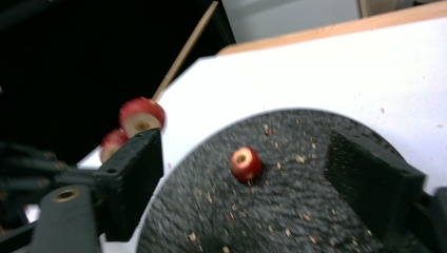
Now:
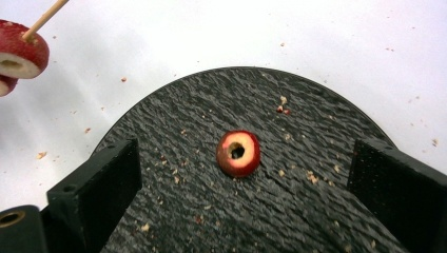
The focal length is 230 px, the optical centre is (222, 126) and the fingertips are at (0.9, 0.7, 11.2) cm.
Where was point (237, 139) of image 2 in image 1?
[240, 152]
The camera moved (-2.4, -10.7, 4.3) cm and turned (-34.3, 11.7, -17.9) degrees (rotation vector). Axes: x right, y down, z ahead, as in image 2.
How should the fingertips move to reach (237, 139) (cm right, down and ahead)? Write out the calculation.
In image 1: (240, 152)
Lens distortion: small
Corrected for the turn = (240, 152) rotated by (34.3, -11.7, 17.9) degrees = (205, 3)
Disparity in y = 3 - 139 = -136 px
Pixels from centre = 3 - 126 = -123 px
Depth = (focal length * move down - pixels from centre * move ahead) / disparity = (230 * (-10.7) - (-123) * 4.3) / (-136) = (-2461 - (-528.9)) / (-136) = -1932.1 / (-136) = 14.2 cm
Right of the camera = (x - centre x) * depth / focal length = (237 - 222) * 14.2 / 230 = 0.9 cm
Down from the camera = (y - centre y) * depth / focal length = (139 - 126) * 14.2 / 230 = 0.8 cm
From the fingertips = (right, down, depth) - fingertips = (0.9, 0.8, 14.2) - (0.9, 0.7, 11.2) = (0.0, 0.1, 3.0) cm
Would the fingertips close on that exact spot? no
